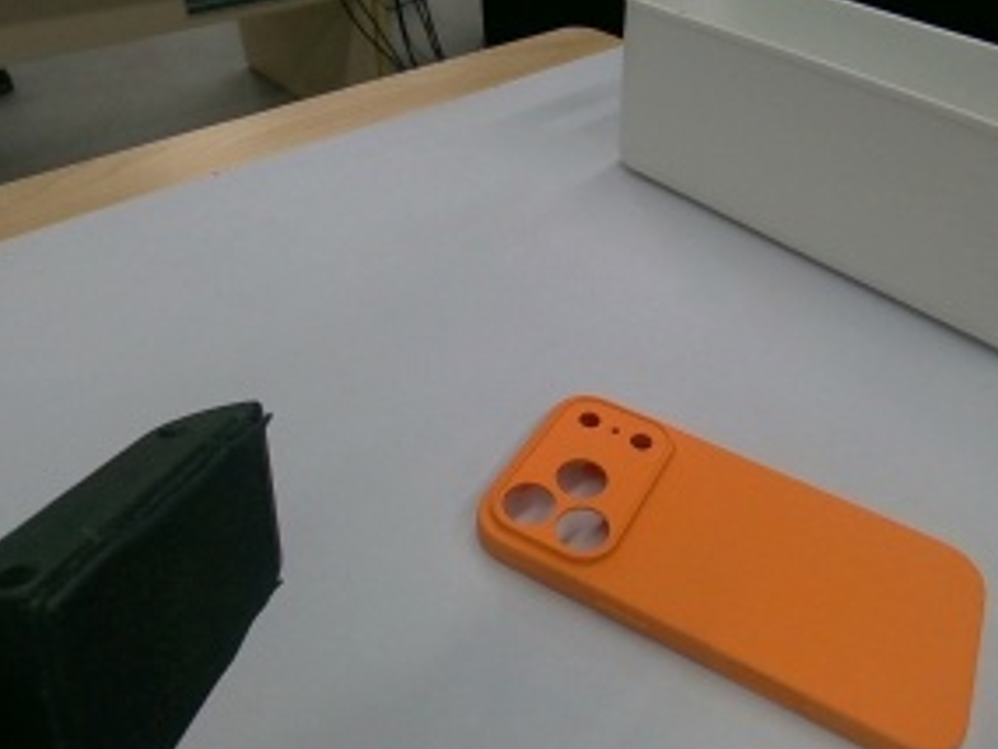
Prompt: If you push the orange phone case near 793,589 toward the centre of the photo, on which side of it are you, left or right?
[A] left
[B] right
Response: B

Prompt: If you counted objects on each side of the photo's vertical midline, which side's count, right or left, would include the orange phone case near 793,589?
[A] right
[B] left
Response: A

